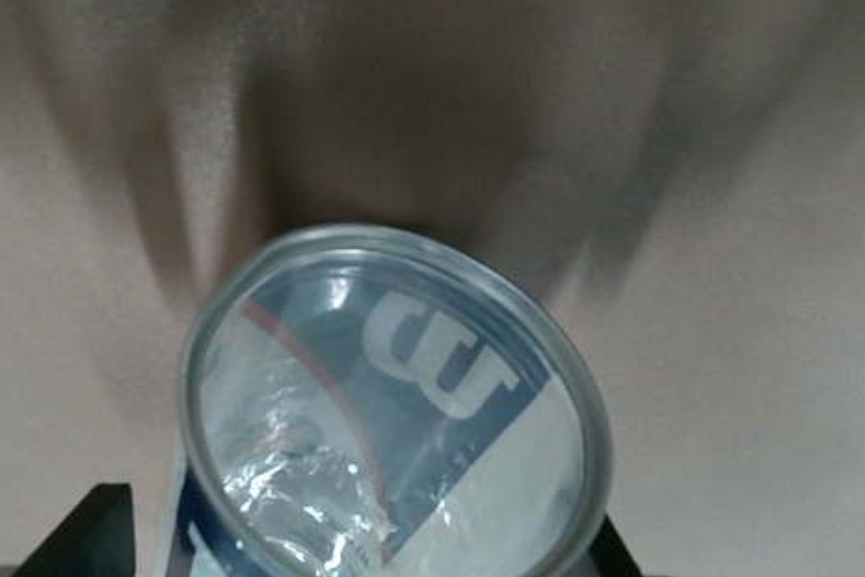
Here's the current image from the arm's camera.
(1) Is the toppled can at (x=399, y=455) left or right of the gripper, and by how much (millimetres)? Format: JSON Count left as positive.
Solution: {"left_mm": -12}
